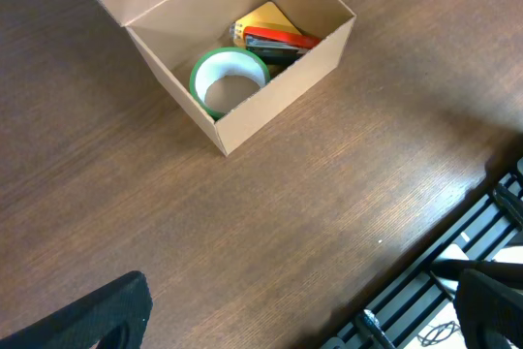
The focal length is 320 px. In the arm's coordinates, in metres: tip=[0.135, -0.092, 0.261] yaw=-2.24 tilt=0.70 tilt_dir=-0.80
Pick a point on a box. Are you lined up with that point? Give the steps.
Box: pixel (177, 28)
Spot straight below the gripper: (278, 260)
Error right in the image ~ -0.122 m
Error up in the image ~ 0.251 m
Image right, in the arm's axes = (cos(yaw), sin(yaw)) = (cos(-2.24), sin(-2.24)) = (-0.620, -0.784)
Image up, in the arm's axes = (-sin(yaw), cos(yaw)) = (0.784, -0.620)
Move = error right * image right + error up * image up = -0.122 * (-0.620, -0.784) + 0.251 * (0.784, -0.620) = (0.272, -0.060) m
New position = tip + move = (0.135, -0.092) + (0.272, -0.060) = (0.407, -0.152) m
Length of the move = sqrt(0.272**2 + (-0.060)**2) = 0.279 m
Lined up (within 0.02 m)? 0.279 >= 0.02, so no
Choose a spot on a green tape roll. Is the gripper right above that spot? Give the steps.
Green tape roll: pixel (230, 61)
Spot straight below the gripper: (278, 260)
Error right in the image ~ -0.066 m
Error up in the image ~ 0.228 m
Image right, in the arm's axes = (cos(yaw), sin(yaw)) = (cos(-2.24), sin(-2.24)) = (-0.620, -0.784)
Image up, in the arm's axes = (-sin(yaw), cos(yaw)) = (0.784, -0.620)
Move = error right * image right + error up * image up = -0.066 * (-0.620, -0.784) + 0.228 * (0.784, -0.620) = (0.220, -0.090) m
New position = tip + move = (0.135, -0.092) + (0.220, -0.090) = (0.355, -0.182) m
Length of the move = sqrt(0.220**2 + (-0.090)**2) = 0.238 m
Lined up (within 0.02 m)? 0.238 >= 0.02, so no
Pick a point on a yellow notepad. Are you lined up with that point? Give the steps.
Yellow notepad: pixel (265, 17)
Spot straight below the gripper: (278, 260)
Error right in the image ~ -0.027 m
Error up in the image ~ 0.309 m
Image right, in the arm's axes = (cos(yaw), sin(yaw)) = (cos(-2.24), sin(-2.24)) = (-0.620, -0.784)
Image up, in the arm's axes = (-sin(yaw), cos(yaw)) = (0.784, -0.620)
Move = error right * image right + error up * image up = -0.027 * (-0.620, -0.784) + 0.309 * (0.784, -0.620) = (0.259, -0.170) m
New position = tip + move = (0.135, -0.092) + (0.259, -0.170) = (0.394, -0.262) m
Length of the move = sqrt(0.259**2 + (-0.170)**2) = 0.310 m
Lined up (within 0.02 m)? 0.310 >= 0.02, so no
